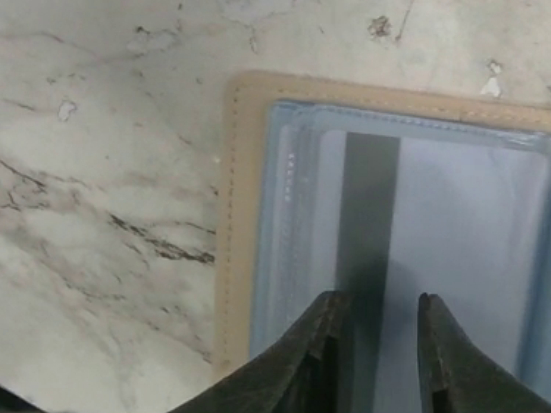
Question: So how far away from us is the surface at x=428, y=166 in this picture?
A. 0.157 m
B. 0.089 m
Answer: A. 0.157 m

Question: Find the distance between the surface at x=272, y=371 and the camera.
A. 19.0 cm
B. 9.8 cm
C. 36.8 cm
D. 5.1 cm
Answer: B. 9.8 cm

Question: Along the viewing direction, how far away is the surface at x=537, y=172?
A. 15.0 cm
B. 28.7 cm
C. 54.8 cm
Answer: A. 15.0 cm

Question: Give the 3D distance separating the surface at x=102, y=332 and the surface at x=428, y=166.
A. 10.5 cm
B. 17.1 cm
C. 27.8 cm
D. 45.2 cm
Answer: A. 10.5 cm

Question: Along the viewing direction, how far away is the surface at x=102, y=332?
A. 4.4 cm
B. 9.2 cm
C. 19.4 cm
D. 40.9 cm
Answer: C. 19.4 cm

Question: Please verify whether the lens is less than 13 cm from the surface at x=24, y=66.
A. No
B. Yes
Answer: A. No

